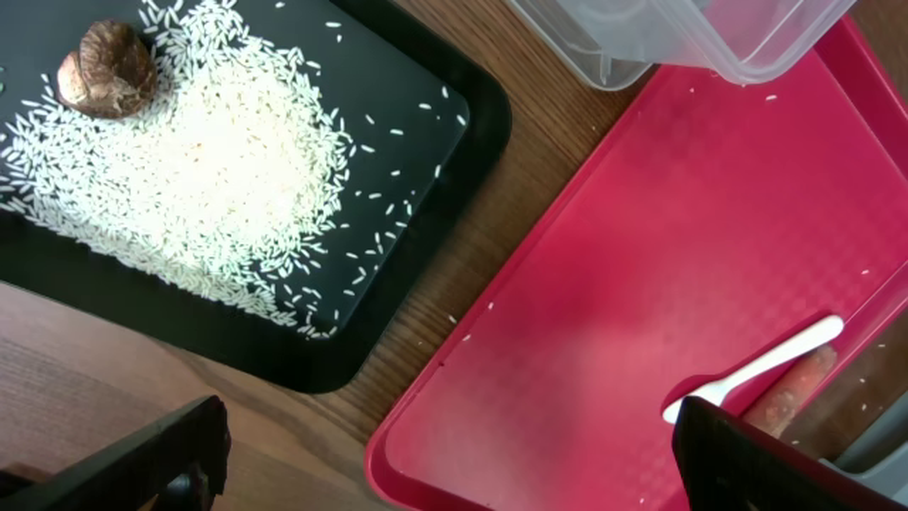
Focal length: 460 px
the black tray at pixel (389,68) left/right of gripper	left
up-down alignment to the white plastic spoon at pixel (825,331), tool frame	down: 13.8 cm
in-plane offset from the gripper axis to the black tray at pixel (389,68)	left: 3.3 cm; up: 5.6 cm
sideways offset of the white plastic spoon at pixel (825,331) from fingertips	right: 29.1 cm
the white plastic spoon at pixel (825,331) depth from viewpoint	35.8 cm
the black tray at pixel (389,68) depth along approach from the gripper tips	17.9 cm
